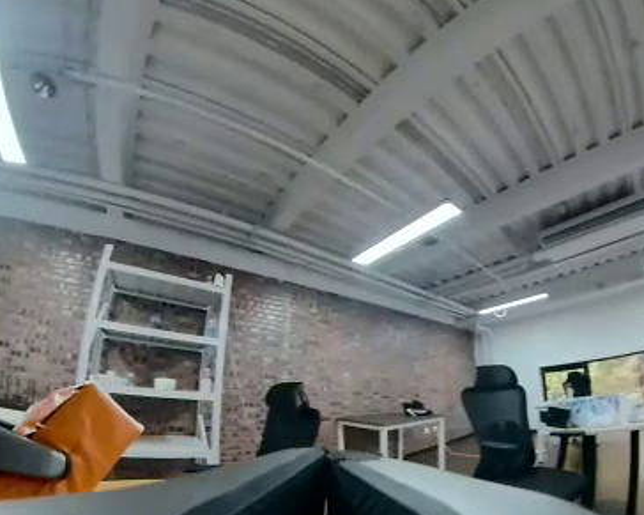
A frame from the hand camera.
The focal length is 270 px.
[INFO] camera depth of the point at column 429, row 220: 2084 millimetres
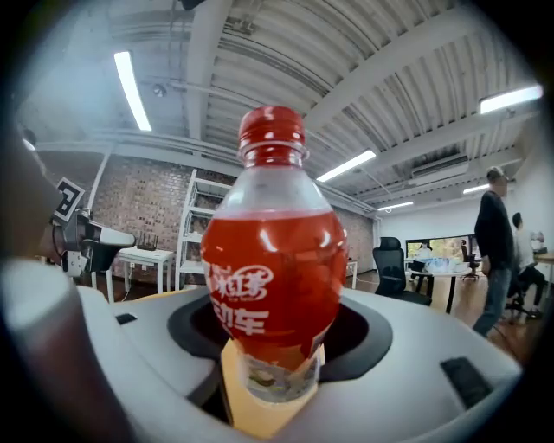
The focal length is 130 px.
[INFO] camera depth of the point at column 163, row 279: 1758 millimetres
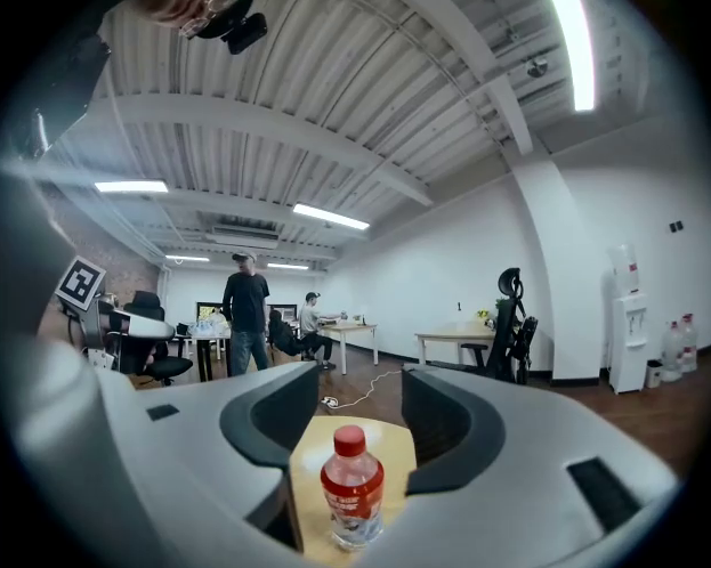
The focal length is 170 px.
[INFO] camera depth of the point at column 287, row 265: 5100 millimetres
